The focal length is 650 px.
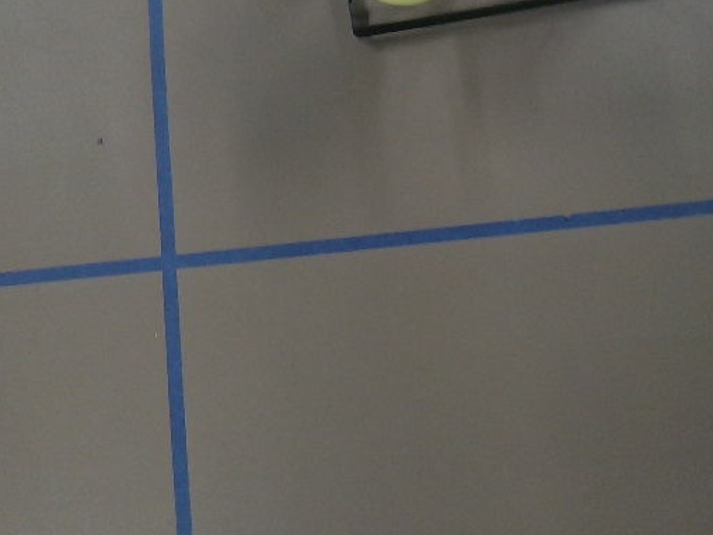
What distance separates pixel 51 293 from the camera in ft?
1.49

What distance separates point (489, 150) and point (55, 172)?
302mm

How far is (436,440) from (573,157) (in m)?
0.21

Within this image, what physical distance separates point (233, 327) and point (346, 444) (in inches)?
4.26

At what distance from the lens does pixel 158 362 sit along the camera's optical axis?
44.2 centimetres

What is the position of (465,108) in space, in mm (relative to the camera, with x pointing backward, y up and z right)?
(-439, 109, 75)

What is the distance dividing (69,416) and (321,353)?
0.17 meters

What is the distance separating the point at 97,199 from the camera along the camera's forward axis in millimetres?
456

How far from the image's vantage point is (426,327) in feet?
1.41

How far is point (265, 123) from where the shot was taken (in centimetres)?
45.0

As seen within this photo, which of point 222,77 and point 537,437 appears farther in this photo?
point 222,77

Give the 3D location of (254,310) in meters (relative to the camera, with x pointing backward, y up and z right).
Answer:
(-0.440, -0.029, -0.069)

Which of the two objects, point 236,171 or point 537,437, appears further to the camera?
point 236,171

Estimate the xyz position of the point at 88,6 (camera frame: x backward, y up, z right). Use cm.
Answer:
(-47.0, 18.8, -19.2)

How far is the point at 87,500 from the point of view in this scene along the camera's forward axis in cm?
43.9

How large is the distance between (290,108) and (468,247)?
15.5cm

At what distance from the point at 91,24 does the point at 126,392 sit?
26.2 cm

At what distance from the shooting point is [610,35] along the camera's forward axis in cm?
43.5

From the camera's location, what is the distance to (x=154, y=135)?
0.46 meters

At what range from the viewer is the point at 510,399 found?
1.379ft

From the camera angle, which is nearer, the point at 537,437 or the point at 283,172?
the point at 537,437
